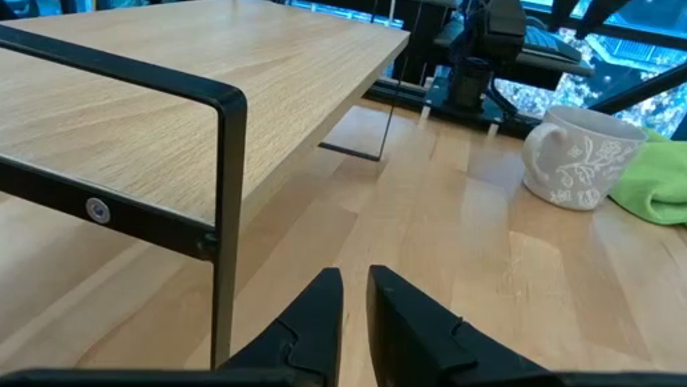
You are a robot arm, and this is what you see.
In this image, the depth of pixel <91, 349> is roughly 237 millimetres.
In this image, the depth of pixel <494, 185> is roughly 553 millimetres.
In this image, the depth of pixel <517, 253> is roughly 421 millimetres.
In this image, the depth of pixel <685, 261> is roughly 468 millimetres.
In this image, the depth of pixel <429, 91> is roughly 782 millimetres.
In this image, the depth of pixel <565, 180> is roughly 510 millimetres.
